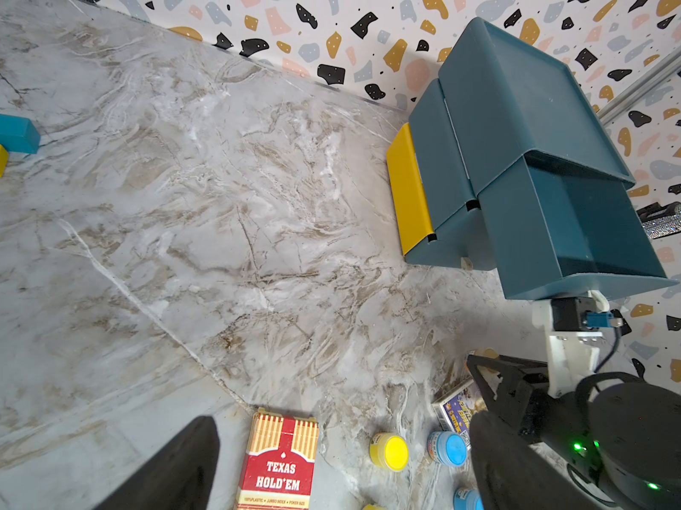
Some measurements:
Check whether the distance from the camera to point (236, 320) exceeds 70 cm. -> No
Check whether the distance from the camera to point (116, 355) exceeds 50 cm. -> No
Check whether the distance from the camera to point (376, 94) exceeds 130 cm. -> No
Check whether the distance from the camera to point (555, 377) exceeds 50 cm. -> No
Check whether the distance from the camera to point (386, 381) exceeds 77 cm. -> No
